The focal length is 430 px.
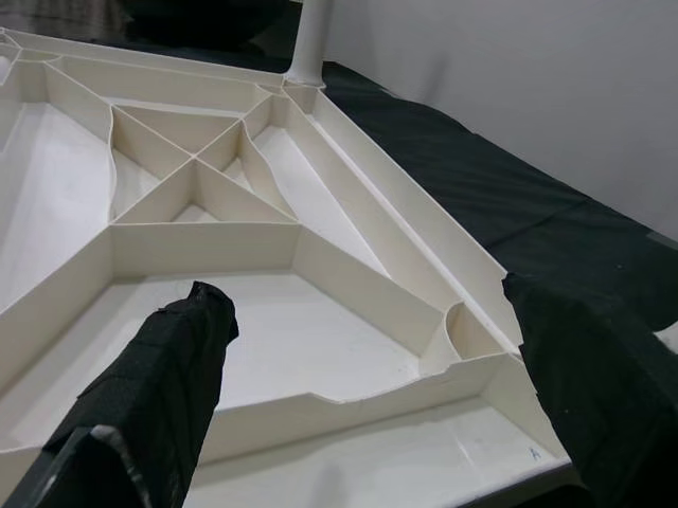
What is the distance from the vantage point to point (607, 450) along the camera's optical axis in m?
0.070

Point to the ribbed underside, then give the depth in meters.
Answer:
(213,191), 0.271 meters

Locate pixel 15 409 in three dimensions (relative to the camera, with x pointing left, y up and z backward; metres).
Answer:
(0.118, -0.055, -0.154)

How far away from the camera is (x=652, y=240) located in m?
0.520

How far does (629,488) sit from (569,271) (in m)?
0.353

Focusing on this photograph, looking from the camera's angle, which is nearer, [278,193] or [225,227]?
[225,227]

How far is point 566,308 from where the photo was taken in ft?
0.264

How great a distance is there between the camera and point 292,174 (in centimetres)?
36.4

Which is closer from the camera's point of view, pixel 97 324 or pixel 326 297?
pixel 97 324

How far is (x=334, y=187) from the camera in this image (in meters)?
0.352

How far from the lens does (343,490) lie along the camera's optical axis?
6.05 inches

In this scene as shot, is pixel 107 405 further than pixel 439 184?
No

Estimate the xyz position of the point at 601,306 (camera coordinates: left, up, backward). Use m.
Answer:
(-0.043, -0.009, -0.074)

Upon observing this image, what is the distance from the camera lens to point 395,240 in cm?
29.0

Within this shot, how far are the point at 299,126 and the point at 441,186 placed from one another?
159 millimetres

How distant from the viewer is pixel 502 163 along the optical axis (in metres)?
0.617

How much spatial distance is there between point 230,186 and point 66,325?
0.384 ft

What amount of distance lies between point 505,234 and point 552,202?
165mm
